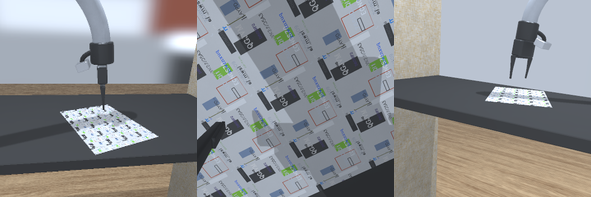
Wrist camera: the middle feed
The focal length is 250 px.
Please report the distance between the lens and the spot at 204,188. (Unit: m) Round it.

0.22 meters

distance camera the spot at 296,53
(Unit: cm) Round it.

18 centimeters

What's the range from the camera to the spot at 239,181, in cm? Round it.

22 centimeters

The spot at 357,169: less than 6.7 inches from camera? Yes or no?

No

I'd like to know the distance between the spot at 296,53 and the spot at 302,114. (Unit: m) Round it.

0.05 meters

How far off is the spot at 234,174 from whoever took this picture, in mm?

214 millimeters

